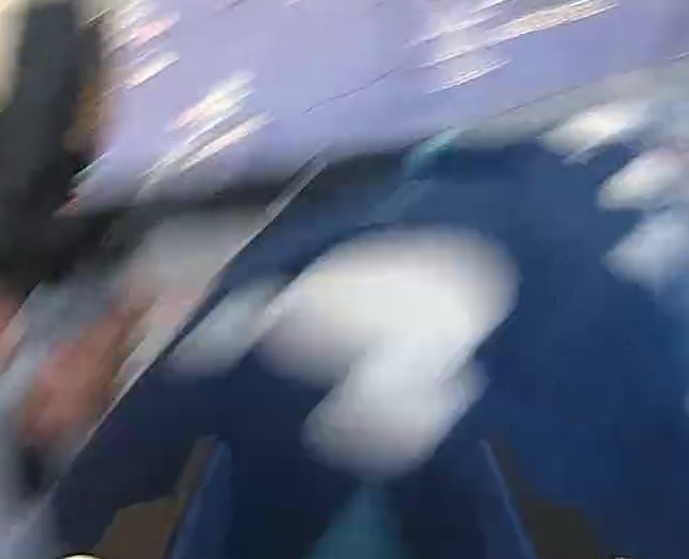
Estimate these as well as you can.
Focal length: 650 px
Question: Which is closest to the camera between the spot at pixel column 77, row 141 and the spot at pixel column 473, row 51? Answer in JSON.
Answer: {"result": "spot at pixel column 77, row 141"}

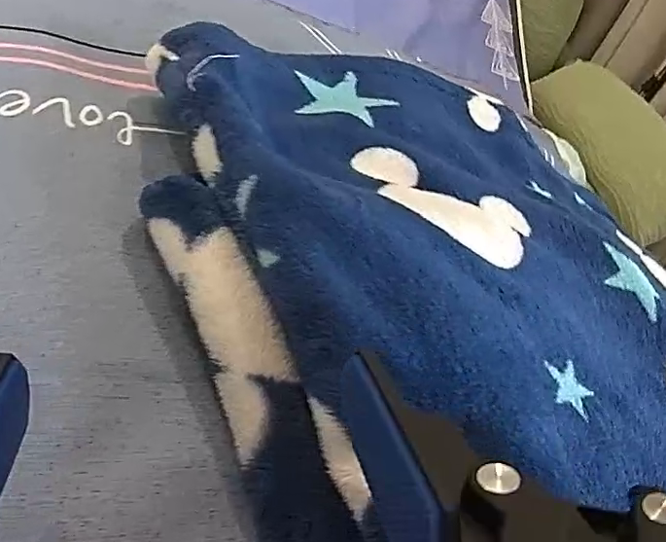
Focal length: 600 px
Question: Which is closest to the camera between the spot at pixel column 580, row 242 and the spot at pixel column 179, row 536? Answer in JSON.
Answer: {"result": "spot at pixel column 179, row 536"}

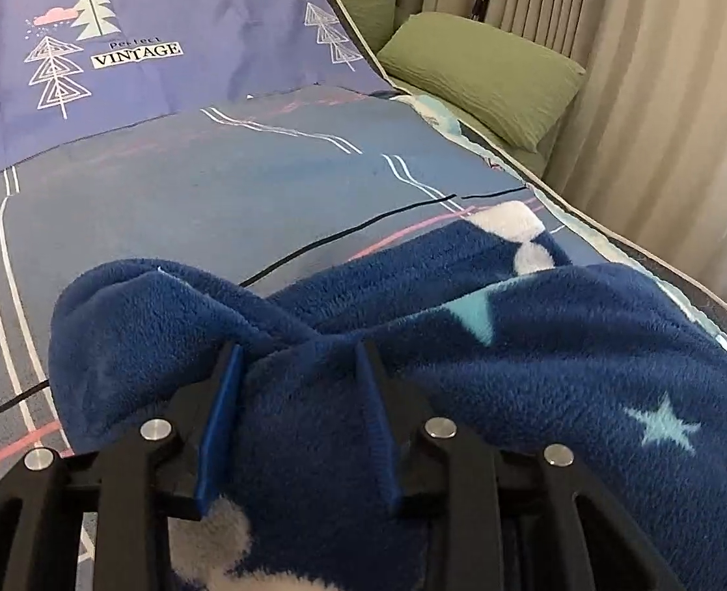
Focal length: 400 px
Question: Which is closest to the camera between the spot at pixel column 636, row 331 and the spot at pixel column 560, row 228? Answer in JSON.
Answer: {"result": "spot at pixel column 636, row 331"}

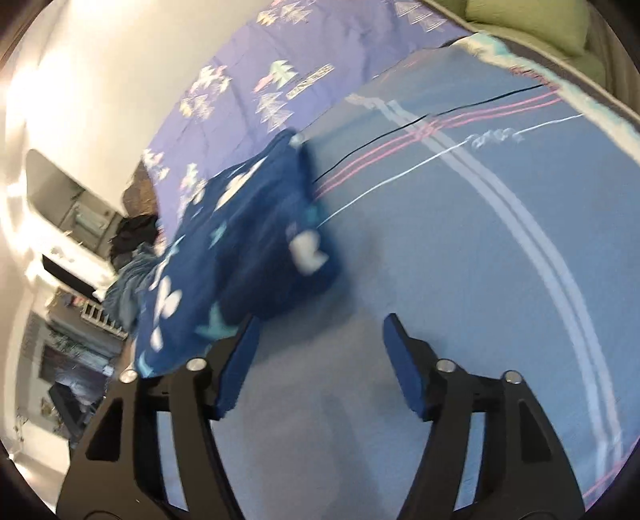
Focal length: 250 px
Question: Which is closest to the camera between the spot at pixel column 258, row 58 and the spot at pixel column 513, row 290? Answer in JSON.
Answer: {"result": "spot at pixel column 513, row 290"}

